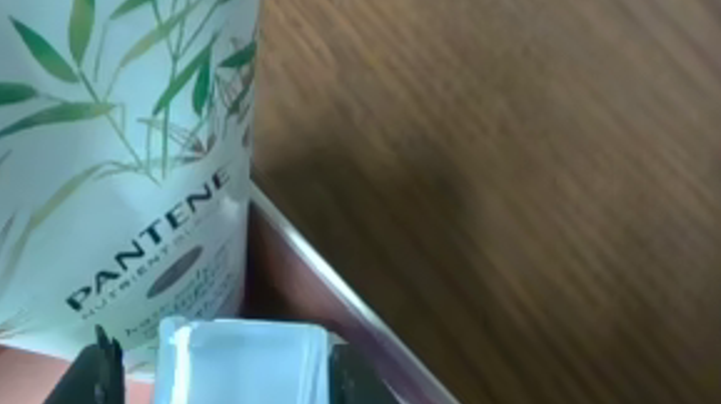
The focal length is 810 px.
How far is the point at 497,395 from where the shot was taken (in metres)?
0.269

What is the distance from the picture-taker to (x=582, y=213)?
0.289m

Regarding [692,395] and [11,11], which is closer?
[11,11]

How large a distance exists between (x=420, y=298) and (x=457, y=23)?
10.2cm

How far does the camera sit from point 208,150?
11.1 cm

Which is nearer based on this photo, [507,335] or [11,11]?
[11,11]

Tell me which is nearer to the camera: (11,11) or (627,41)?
(11,11)

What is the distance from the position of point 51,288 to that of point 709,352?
233 mm

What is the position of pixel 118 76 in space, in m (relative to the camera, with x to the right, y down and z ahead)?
(-0.027, -0.014, 0.087)

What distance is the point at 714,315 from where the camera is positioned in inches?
11.21

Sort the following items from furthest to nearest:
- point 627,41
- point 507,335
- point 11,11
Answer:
point 627,41
point 507,335
point 11,11

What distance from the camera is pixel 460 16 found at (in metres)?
0.304

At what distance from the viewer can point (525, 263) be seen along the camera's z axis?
28.2 centimetres

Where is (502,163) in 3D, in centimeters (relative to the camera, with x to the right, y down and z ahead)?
(4.8, -1.4, 29.0)

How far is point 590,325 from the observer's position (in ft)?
0.914

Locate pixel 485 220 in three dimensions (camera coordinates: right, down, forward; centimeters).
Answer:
(4.0, 0.6, 28.4)

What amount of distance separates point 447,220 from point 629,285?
0.061m

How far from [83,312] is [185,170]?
0.087 ft

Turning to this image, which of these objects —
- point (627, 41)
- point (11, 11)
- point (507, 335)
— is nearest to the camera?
point (11, 11)

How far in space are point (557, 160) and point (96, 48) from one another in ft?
0.759

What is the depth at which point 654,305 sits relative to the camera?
0.930ft

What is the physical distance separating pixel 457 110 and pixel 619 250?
70 millimetres

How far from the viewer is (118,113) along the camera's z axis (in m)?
0.092
